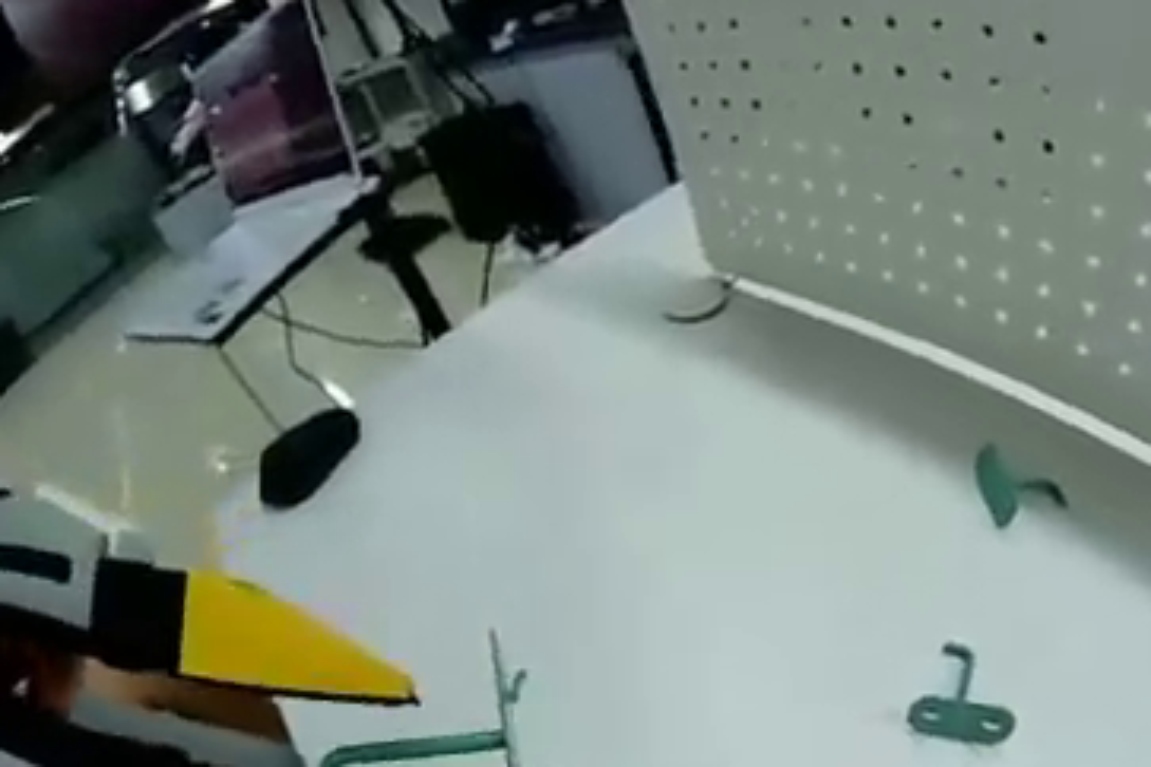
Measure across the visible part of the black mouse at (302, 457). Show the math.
Actual span ≈ 10.1 cm
Opposite edges: (261, 499), (351, 409)
Apparent span = √((351 - 261)² + (499 - 409)²) = 127 px
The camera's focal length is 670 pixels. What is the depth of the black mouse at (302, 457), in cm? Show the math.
Distance from the camera = focal length · actual span / apparent span = 670 · 10.1 / 127 = 53.3 cm
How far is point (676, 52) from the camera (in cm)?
35.4
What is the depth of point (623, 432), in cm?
41.3
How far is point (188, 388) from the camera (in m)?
3.083
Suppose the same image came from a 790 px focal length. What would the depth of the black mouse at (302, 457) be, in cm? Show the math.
Distance from the camera = focal length · actual span / apparent span = 790 · 10.1 / 127 = 62.8 cm
